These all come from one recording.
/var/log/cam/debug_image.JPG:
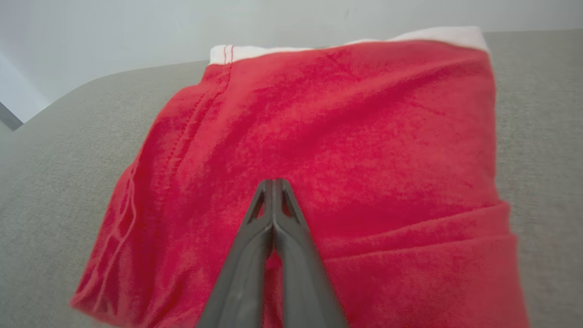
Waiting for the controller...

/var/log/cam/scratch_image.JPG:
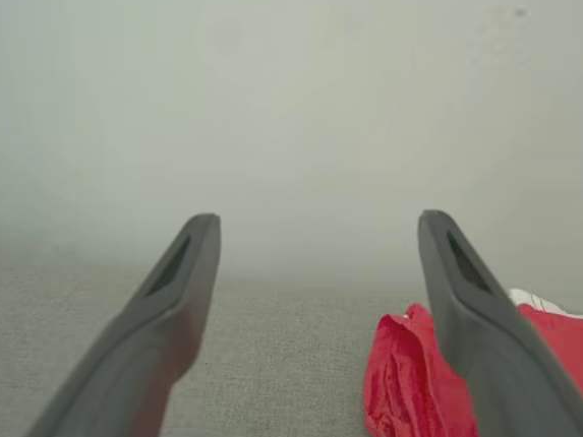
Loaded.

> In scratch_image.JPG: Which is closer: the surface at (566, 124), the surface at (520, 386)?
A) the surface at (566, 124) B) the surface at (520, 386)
B
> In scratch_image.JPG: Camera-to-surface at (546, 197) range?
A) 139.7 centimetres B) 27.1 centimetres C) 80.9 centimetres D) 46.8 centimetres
D
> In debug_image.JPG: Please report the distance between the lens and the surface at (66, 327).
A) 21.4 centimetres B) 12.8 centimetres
B
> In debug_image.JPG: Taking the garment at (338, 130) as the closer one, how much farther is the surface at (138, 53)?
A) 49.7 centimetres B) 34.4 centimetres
A
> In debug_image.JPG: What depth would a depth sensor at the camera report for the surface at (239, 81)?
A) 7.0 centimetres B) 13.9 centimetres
B
